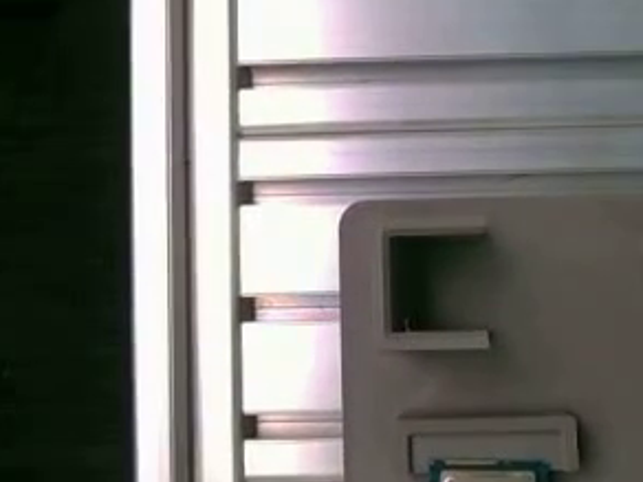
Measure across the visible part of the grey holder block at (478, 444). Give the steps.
Actual span ~ 5.4 cm
Endpoints: (404, 444), (575, 444)
Span in the image = 575 - 404 = 171 px
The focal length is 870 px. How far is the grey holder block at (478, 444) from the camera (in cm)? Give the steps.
Distance from the camera = focal length * actual span / span in the image = 870 * 5.4 / 171 = 27.5 cm
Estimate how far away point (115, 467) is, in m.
1.143
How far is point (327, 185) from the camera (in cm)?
30.1
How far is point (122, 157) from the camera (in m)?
1.165
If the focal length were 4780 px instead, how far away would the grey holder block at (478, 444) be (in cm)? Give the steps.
Distance from the camera = focal length * actual span / span in the image = 4780 * 5.4 / 171 = 150.9 cm
